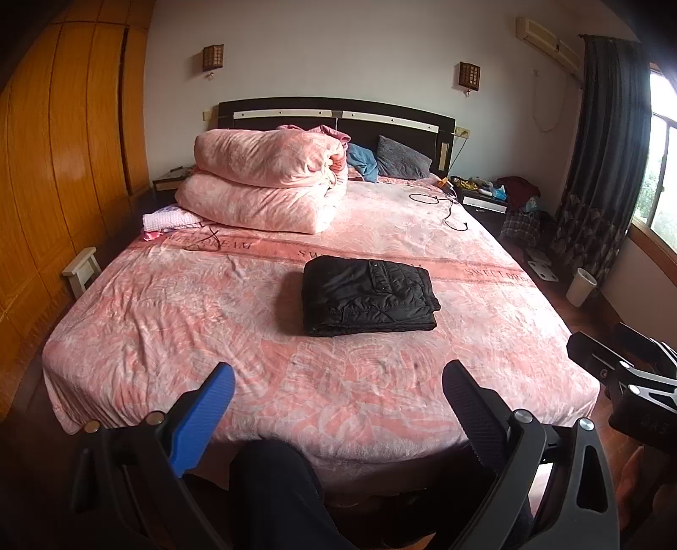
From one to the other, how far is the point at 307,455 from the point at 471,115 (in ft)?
8.392

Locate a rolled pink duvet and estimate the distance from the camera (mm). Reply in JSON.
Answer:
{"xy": [262, 181], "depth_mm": 888}

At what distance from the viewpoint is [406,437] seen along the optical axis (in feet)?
1.300

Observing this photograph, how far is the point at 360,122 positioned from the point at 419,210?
3.363 ft

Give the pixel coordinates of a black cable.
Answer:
[449, 211]

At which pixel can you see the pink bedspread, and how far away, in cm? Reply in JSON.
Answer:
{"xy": [212, 322], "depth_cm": 57.6}

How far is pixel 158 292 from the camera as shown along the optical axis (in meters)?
0.629

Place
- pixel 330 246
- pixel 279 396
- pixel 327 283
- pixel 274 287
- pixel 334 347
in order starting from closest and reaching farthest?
pixel 279 396 → pixel 334 347 → pixel 327 283 → pixel 274 287 → pixel 330 246

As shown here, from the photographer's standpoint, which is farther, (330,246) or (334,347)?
(330,246)

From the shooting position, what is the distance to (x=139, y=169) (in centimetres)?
173.5

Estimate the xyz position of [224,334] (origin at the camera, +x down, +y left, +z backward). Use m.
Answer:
(0.108, 0.261, -0.553)

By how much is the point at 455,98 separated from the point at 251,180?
1.937m

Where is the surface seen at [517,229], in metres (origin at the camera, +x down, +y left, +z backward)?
(-0.561, -1.740, -2.042)

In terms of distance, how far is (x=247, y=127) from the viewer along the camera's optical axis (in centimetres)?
173.7

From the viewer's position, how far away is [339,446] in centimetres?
38.8

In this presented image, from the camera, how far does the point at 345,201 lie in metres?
1.297

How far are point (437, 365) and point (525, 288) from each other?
2.040 feet

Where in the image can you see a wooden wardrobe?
[64, 169]

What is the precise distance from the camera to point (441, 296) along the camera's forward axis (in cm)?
73.2

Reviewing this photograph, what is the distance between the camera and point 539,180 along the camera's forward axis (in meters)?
1.964

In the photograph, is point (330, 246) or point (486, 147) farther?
point (486, 147)
